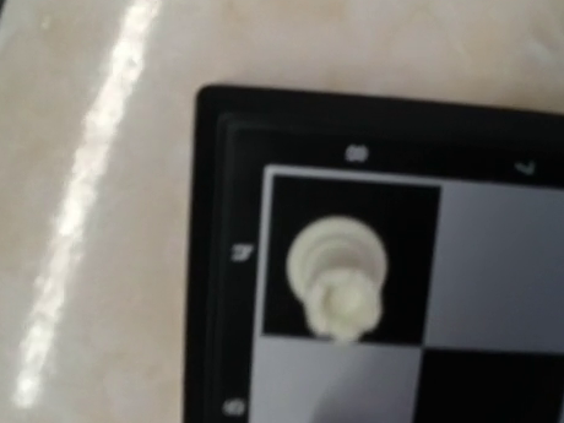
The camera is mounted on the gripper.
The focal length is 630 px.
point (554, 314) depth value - 0.116 m
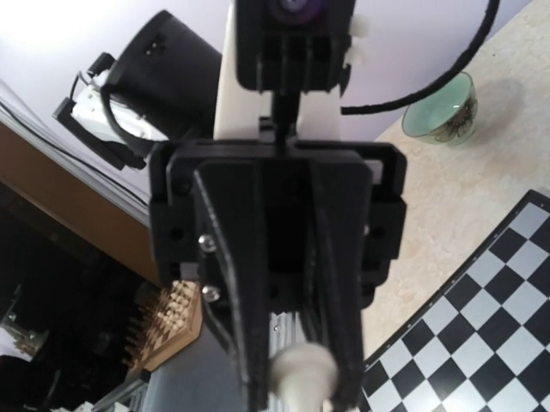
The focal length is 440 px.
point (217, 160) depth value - 0.148 m
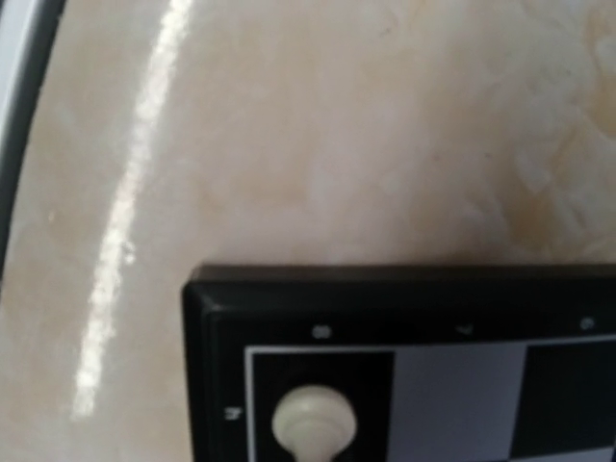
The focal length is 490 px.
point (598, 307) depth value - 0.106 m
